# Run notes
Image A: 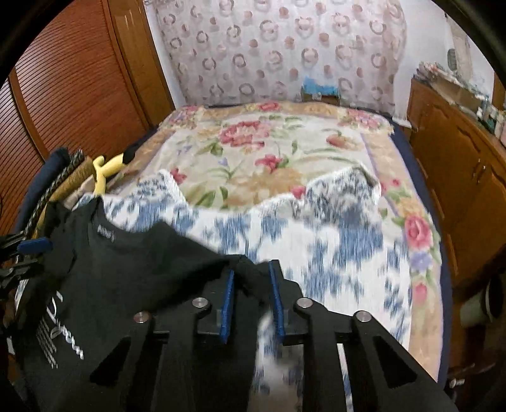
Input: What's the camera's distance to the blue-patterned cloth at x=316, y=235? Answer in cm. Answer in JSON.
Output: {"answer_cm": 14.4}
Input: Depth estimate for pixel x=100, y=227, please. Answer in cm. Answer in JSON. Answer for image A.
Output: {"answer_cm": 19.1}
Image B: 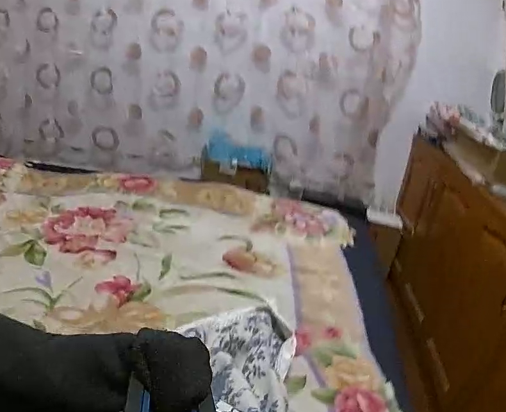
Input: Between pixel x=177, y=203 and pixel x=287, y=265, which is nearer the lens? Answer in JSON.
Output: {"answer": "pixel x=287, y=265"}
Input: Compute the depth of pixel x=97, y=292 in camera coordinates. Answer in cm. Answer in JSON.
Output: {"answer_cm": 70.8}
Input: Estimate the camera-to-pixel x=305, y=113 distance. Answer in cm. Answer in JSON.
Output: {"answer_cm": 179.4}
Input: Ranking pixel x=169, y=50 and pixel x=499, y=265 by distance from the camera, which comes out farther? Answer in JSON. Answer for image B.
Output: {"answer": "pixel x=169, y=50"}
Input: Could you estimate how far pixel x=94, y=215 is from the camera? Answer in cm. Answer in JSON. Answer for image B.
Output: {"answer_cm": 101.0}
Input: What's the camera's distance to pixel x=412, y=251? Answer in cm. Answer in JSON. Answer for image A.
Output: {"answer_cm": 34.8}
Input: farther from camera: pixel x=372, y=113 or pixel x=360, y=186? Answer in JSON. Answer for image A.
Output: {"answer": "pixel x=372, y=113"}
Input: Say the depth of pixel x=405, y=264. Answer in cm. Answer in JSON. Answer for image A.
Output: {"answer_cm": 11.3}
